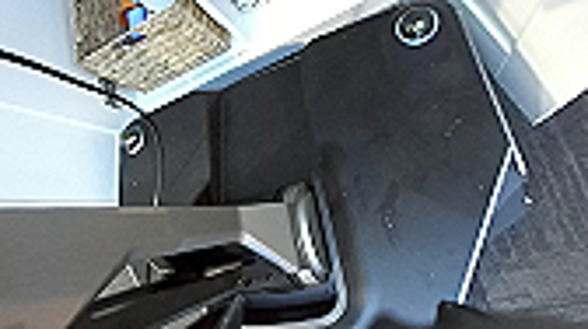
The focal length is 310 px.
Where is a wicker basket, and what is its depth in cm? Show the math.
Pixel: (187, 40)
Edge pixels: (78, 45), (229, 45)
Size in pixels = 229 - 78 = 151 px
Physical size ≈ 37.1 cm
Depth = focal length · physical size / size in pixels = 310 · 37.1 / 151 = 76.2 cm
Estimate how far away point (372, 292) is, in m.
0.38
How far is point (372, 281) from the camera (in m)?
0.38
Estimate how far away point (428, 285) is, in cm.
35.6
